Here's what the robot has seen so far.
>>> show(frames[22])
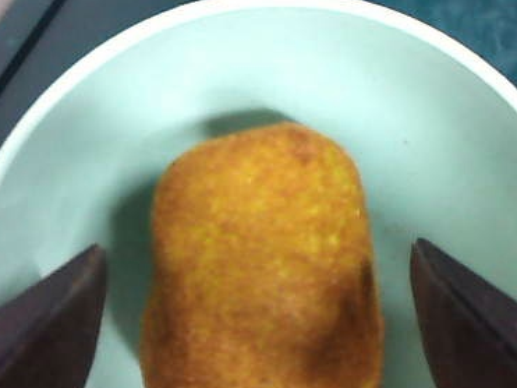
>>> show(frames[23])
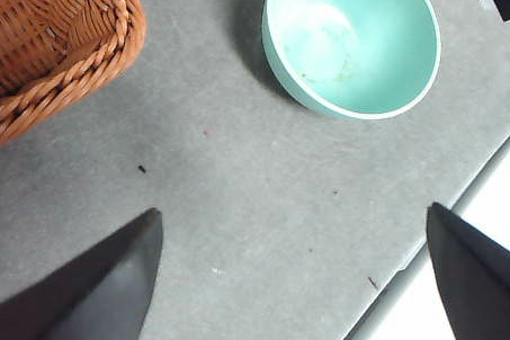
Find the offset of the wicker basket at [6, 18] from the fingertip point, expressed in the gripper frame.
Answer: left: 162 millimetres, up: 12 millimetres, forward: 178 millimetres
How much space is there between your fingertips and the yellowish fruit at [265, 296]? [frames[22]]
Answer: 8 millimetres
